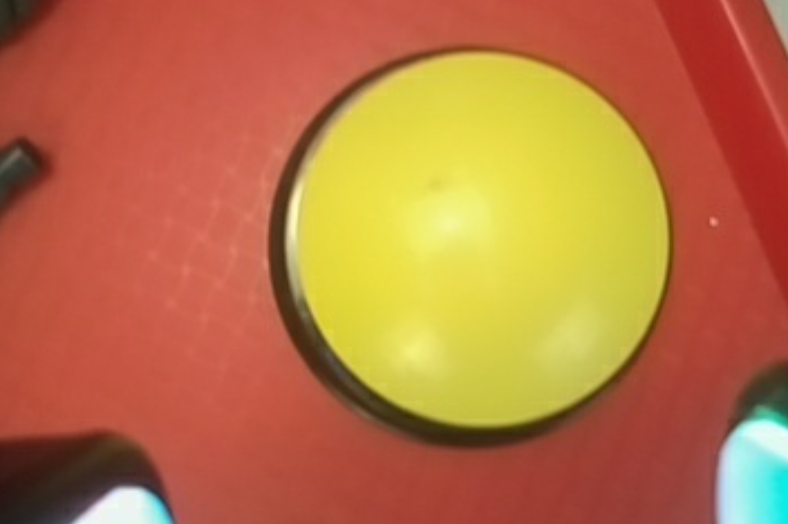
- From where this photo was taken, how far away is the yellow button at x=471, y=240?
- Approximately 0.132 meters.
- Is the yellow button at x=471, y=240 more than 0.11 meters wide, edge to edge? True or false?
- False
